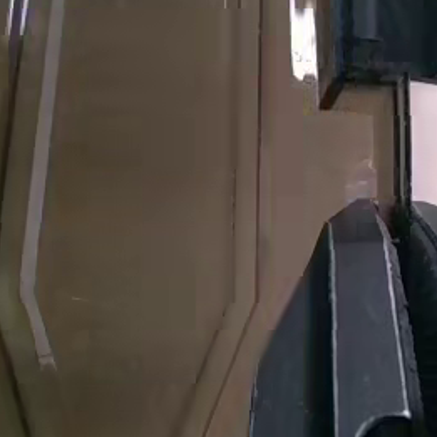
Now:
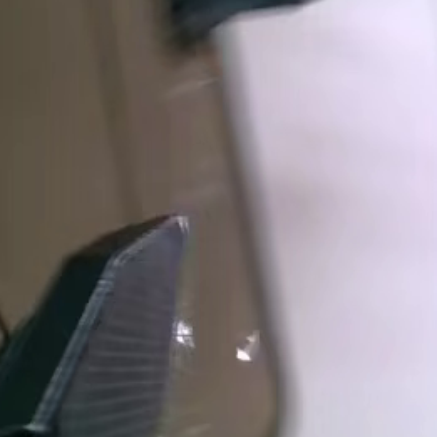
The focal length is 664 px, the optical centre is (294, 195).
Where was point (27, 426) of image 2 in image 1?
on the gripper
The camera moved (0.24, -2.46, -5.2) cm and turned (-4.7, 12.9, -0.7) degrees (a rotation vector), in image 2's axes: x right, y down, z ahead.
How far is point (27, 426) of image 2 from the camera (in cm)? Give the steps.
In image 1: it moves with the camera, so can't triangulate
Depth ≈ 5.6 cm
